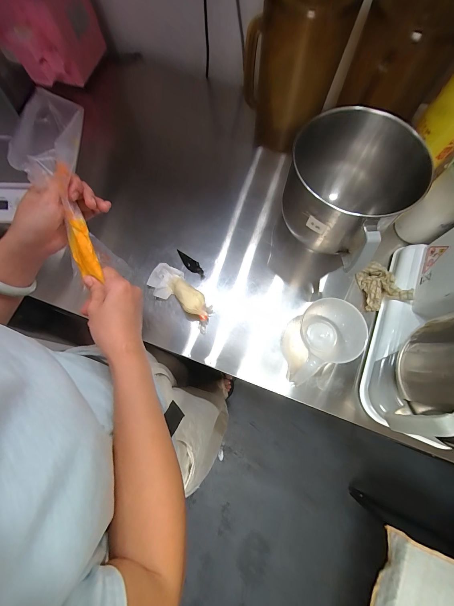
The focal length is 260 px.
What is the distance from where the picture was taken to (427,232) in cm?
58.5

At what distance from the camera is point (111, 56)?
0.949m

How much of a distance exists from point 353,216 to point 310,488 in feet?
4.179

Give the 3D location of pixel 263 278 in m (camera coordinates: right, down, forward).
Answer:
(0.084, -0.056, 0.605)

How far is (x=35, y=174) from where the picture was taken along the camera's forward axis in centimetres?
30.3

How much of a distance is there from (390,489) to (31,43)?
81.43 inches

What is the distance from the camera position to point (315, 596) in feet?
3.698

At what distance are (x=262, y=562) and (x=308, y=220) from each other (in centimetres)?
150.0

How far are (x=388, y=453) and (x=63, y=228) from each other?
59.66 inches

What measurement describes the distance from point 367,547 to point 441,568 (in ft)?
1.483

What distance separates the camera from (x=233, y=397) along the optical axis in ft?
4.277

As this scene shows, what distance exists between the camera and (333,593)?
1.116m

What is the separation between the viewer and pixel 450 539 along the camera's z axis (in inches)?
43.31

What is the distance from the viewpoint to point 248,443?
4.163 ft

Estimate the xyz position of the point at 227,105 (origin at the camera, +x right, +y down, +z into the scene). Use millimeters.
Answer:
(1, -757, 1000)

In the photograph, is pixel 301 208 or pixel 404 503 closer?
pixel 301 208

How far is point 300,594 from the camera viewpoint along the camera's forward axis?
1.137 metres

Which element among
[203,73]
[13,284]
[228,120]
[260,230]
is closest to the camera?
[13,284]

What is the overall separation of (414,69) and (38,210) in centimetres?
70.2

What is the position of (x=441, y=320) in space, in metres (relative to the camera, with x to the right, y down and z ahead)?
(0.336, 0.027, 0.408)

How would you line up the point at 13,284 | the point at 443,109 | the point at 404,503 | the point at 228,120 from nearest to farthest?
the point at 13,284 → the point at 443,109 → the point at 228,120 → the point at 404,503

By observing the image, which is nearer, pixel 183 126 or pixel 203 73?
pixel 203 73

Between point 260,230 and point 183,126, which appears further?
point 183,126
